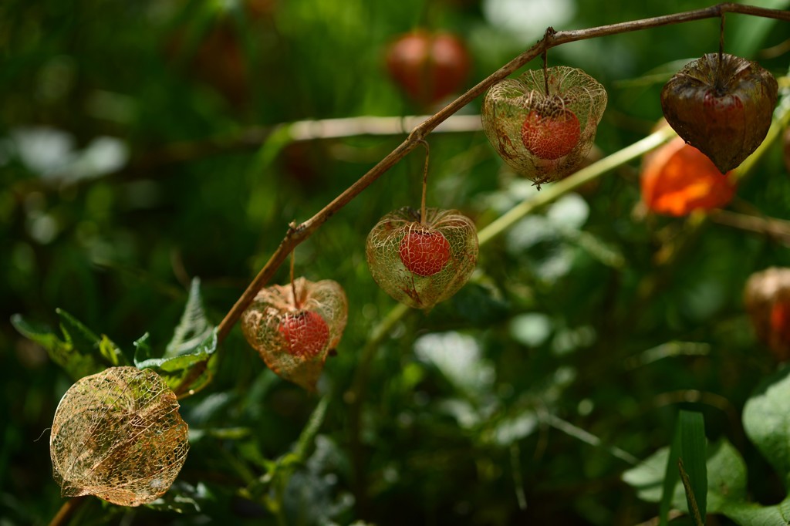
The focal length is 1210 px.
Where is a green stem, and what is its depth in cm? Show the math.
Location: (482, 240)
Endpoints: (349, 423), (665, 126)
Span in the image = √((665 - 349)² + (423 - 126)²) = 434 px
Physical span ≈ 17.3 cm
Depth = focal length × physical span / span in the image = 1210 × 17.3 / 434 = 48.2 cm
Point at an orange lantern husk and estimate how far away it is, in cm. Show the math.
Location: (683, 181)
Endpoints: (643, 173), (734, 191)
Span in the image = √((734 - 643)² + (191 - 173)²) = 93 px
Physical span ≈ 3.7 cm
Depth = focal length × physical span / span in the image = 1210 × 3.7 / 93 = 48.1 cm
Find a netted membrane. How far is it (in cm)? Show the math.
Location: (118, 436)
Endpoints: (64, 495), (167, 386)
Span in the image = √((167 - 64)² + (495 - 386)²) = 150 px
Physical span ≈ 4.7 cm
Depth = focal length × physical span / span in the image = 1210 × 4.7 / 150 = 37.9 cm
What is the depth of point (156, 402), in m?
0.377
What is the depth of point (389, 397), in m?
0.525
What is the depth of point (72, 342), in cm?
40.5
